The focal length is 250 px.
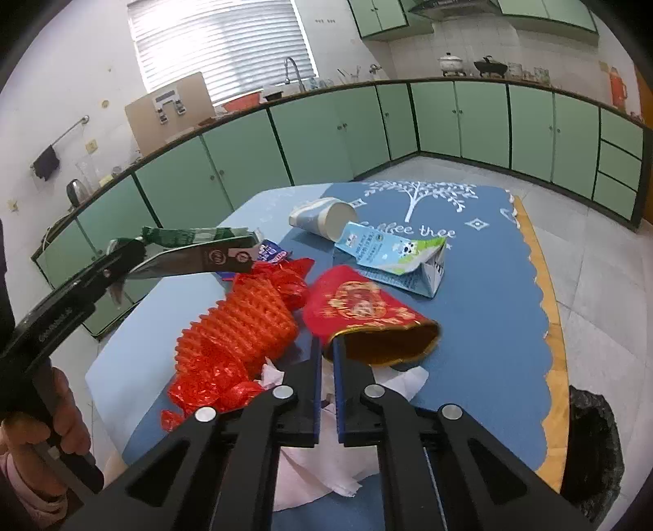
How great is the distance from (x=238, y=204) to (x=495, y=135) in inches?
75.95

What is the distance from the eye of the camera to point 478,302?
193mm

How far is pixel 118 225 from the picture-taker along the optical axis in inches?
39.98

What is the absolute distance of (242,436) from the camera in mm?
56

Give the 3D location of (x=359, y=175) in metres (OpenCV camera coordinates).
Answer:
(0.253, -0.800, 1.829)

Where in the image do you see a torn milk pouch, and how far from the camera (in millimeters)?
(392, 257), 246 millimeters

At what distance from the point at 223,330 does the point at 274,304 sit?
1.82 inches

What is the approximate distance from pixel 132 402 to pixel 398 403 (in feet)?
0.930

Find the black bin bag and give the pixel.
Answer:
[592,449]

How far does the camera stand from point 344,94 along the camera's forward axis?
141.8cm

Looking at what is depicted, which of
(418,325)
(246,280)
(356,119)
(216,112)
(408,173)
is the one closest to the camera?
(418,325)

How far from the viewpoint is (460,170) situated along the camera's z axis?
166.4cm

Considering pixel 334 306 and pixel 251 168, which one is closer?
pixel 334 306

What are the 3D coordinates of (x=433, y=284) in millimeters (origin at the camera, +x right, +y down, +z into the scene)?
(95, 6, 210)

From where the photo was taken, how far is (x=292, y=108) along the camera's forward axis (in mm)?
1299

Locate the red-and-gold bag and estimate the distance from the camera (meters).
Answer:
(367, 319), 0.151 meters

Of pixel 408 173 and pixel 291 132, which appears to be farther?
pixel 408 173

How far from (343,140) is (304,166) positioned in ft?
1.196

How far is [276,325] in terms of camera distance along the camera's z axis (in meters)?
0.175

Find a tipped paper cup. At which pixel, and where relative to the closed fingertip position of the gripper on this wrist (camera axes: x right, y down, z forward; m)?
(323, 217), offset (-0.006, -0.109, 0.159)

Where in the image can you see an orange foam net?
[245,323]

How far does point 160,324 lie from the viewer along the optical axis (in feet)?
0.936
